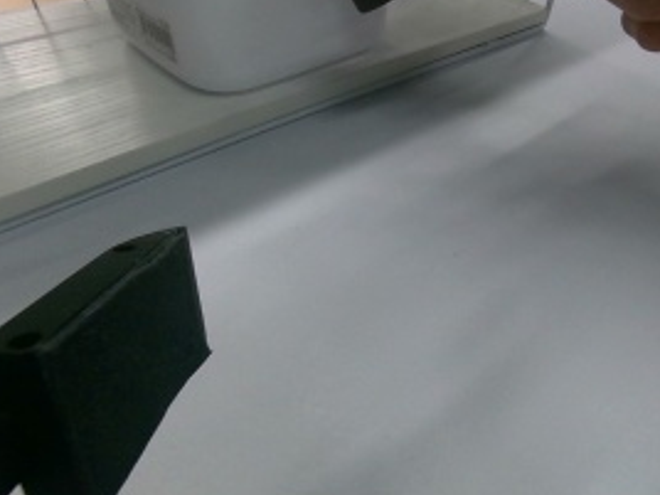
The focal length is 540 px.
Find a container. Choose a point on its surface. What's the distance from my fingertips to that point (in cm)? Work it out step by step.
Where the fingertips would meet: at (451, 275), depth ~ 11.2 cm
Container: at (240, 28), depth ~ 22.0 cm
Ahead = object depth - fingertip depth = 22.0 - 11.2 = 10.8 cm
Right of the fingertips ~ -7.8 cm
Down from the fingertips ~ -10.0 cm
Distance = sqrt(ahead**2 + right**2 + down**2) = sqrt(10.8**2 + (-7.8)**2 + (-10.0)**2) = 16.7 cm
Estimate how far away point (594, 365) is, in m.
0.178
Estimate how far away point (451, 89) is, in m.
0.298
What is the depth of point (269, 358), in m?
0.168
